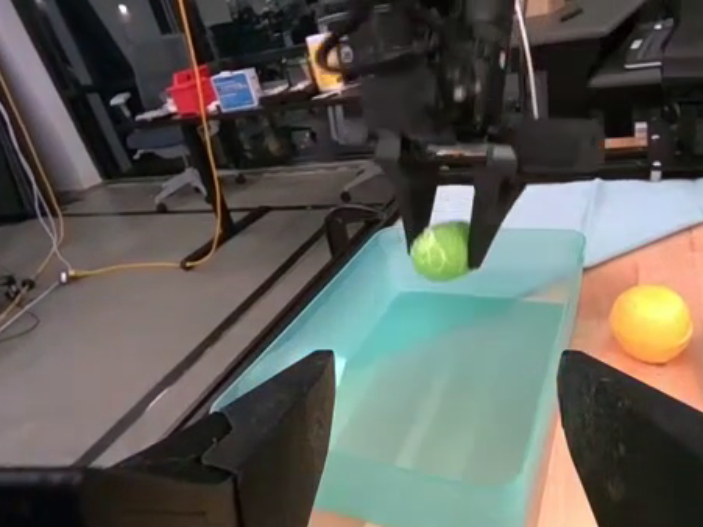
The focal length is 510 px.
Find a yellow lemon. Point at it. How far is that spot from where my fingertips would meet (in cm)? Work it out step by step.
Where the fingertips would meet: at (450, 374), depth ≈ 11.0 cm
Yellow lemon: at (650, 312), depth ≈ 34.3 cm
Forward = object depth − fingertip depth = 34.3 − 11.0 = 23.3 cm
Right of the fingertips ≈ 15.8 cm
Down from the fingertips ≈ -0.1 cm
Total distance = √(forward² + right² + down²) = √(23.3² + 15.8² + (-0.1)²) = 28.2 cm
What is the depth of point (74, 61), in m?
3.904
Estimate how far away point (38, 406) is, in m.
1.896
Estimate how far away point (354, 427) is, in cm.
35.6
